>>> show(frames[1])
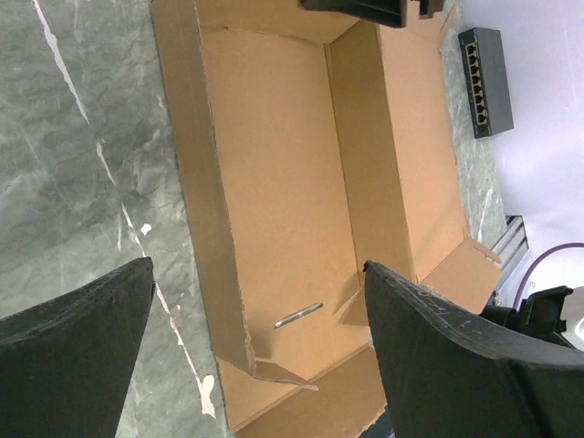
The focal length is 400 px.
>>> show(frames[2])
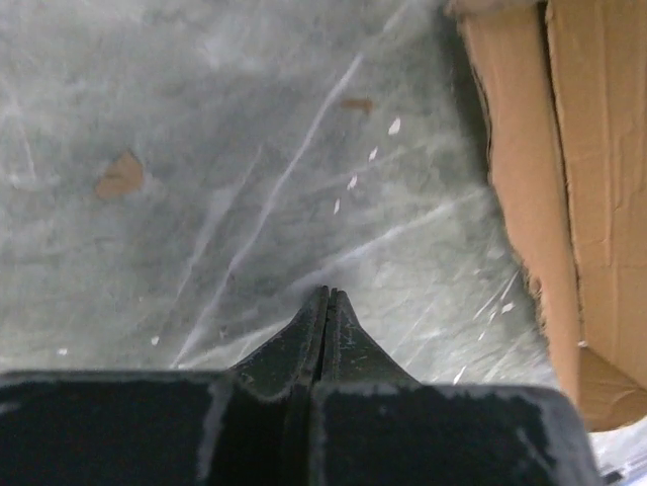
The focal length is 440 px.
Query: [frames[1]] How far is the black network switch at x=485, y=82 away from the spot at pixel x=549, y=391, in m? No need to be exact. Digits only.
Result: 0.64
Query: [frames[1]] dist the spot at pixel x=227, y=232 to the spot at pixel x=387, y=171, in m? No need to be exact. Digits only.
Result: 0.18
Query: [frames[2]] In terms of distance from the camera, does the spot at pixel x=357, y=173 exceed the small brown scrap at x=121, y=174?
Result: yep
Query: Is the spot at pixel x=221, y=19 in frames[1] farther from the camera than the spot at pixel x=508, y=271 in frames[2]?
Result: yep
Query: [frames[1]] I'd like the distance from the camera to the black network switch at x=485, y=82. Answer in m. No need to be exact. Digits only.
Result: 0.60
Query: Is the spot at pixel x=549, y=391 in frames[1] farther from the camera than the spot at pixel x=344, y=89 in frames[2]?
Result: nope
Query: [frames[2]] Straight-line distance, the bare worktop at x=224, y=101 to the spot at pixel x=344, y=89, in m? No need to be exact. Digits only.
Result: 0.03
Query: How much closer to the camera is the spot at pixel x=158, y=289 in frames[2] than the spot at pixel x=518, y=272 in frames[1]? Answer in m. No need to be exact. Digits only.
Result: 0.59
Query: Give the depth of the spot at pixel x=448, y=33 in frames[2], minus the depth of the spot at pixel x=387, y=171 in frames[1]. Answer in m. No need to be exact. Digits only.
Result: -0.24
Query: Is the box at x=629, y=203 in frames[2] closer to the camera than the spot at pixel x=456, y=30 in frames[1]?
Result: yep
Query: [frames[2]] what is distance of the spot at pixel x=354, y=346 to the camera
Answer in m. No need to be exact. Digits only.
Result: 0.09
